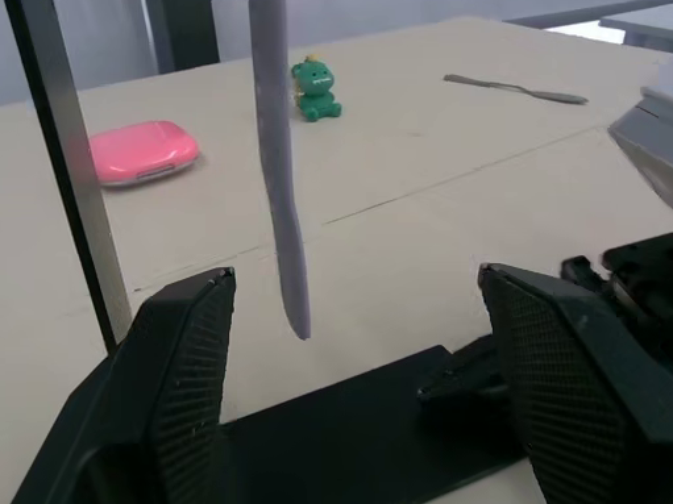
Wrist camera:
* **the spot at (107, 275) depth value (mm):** 100
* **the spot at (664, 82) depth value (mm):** 144
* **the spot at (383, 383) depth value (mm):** 202
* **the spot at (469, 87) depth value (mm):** 500
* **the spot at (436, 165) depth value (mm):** 366
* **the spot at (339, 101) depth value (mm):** 480
